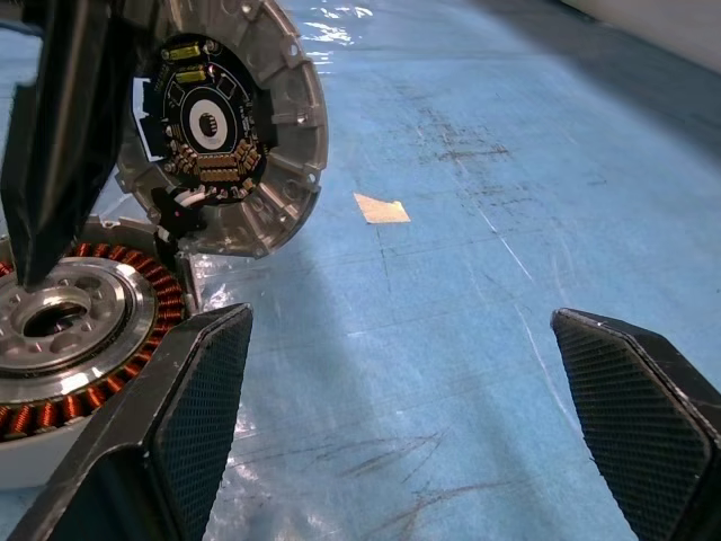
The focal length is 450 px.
Query: Checking: how far is the point at (45, 337) from my camera right now, in meters?
Result: I'd estimate 0.136 m.
Query: Check which of the point at (90, 238) and the point at (503, 68) is farther from the camera.
Result: It's the point at (503, 68).
Query: Please report the distance between the lens and the point at (715, 197). Measure in meters.
Result: Looks like 0.319 m.
Query: In this image, which is closer: the point at (314, 407) or the point at (462, 340)?
Result: The point at (314, 407), by the look of it.
Query: Judging from the image, how far is the point at (45, 337) from the point at (314, 407), in meters?
Result: It's about 0.090 m.
Query: Find the depth of the point at (240, 513). Measure in meters.
Result: Around 0.135 m.
Query: Calculate the distance from the point at (90, 238) to the point at (503, 68). Measure in meters.
Result: Straight line: 0.434 m.
